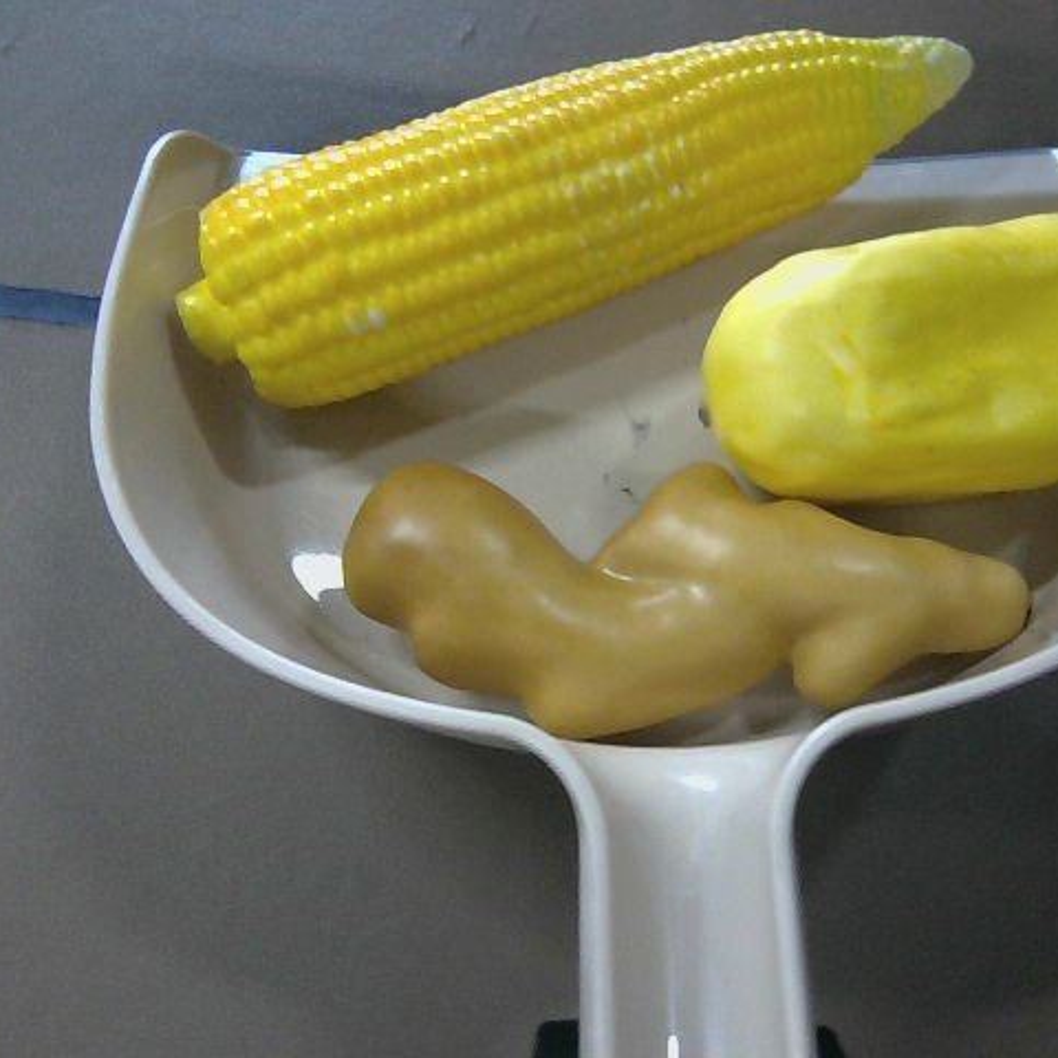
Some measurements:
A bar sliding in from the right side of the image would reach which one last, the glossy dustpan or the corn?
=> The glossy dustpan
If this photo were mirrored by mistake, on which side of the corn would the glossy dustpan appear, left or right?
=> Right
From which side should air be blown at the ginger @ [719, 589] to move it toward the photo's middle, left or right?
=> Right
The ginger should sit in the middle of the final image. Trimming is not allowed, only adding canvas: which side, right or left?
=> Right
